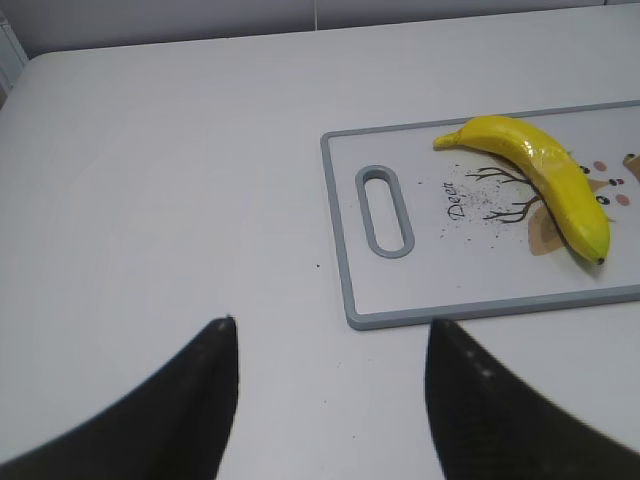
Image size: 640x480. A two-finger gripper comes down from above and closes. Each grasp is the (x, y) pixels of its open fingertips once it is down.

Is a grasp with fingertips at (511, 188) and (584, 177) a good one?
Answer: Yes

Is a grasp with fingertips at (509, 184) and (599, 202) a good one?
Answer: Yes

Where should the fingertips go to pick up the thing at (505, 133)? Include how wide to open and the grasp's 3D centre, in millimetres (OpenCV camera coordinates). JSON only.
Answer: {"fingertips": [[495, 180], [597, 184]], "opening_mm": 90, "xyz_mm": [206, -39, 455]}

